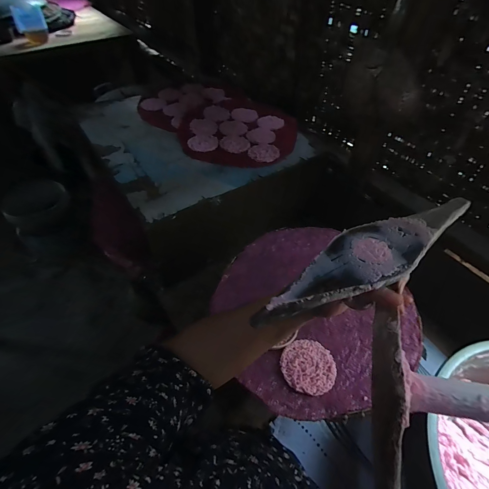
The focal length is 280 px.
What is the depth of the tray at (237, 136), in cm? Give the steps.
Endpoints: (180, 124), (296, 139)
Physical span ≈ 33.7 cm
Span in the image = sqrt((296 - 180)^2 + (139 - 124)^2) = 117 px
Distance = focal length * physical span / span in the image = 280 * 33.7 / 117 = 80.6 cm
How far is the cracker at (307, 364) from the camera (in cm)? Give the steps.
Endpoints: (280, 369), (336, 369)
Physical span ≈ 8.5 cm
Span in the image = 336 - 280 = 56 px
Distance = focal length * physical span / span in the image = 280 * 8.5 / 56 = 42.5 cm
